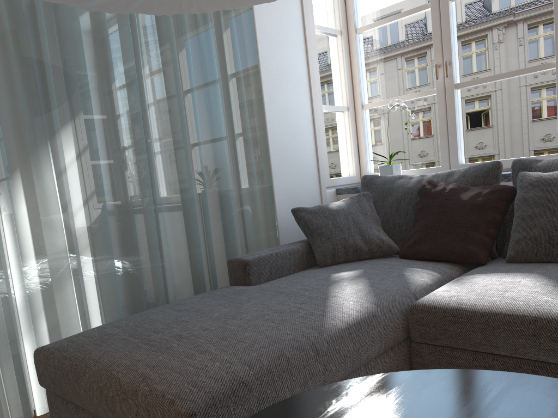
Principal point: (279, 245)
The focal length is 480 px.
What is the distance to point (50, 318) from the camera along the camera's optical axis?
1993 mm

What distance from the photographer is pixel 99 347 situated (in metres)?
1.60

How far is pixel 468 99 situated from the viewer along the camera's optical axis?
56.9 metres

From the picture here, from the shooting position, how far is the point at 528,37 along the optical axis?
51.4m

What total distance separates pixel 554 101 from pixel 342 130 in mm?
27728

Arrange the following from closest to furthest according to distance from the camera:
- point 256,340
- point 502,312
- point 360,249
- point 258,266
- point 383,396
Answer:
point 383,396, point 256,340, point 502,312, point 258,266, point 360,249

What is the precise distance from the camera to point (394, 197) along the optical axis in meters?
2.69

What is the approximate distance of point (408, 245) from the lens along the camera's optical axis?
8.01 feet

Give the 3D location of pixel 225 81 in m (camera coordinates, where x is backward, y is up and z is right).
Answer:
(-2.66, 0.90, -0.29)

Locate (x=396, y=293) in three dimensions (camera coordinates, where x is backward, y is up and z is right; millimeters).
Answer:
(-1873, -188, 458)

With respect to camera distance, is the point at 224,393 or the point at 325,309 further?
the point at 325,309

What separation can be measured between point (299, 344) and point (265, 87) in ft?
6.26

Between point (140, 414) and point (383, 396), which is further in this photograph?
point (140, 414)

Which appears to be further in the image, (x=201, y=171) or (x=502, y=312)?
(x=201, y=171)

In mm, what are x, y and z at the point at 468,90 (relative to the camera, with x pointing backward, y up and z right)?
(-56720, 18280, 22289)

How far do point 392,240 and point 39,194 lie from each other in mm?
1748

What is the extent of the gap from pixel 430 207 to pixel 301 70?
4.35 ft

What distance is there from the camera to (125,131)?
7.31 ft

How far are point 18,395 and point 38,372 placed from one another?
0.28m

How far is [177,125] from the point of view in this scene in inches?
95.9

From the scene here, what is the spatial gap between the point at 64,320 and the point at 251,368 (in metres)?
1.11

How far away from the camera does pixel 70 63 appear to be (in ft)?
6.70

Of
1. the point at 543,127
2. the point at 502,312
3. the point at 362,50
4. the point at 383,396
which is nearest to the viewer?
the point at 383,396
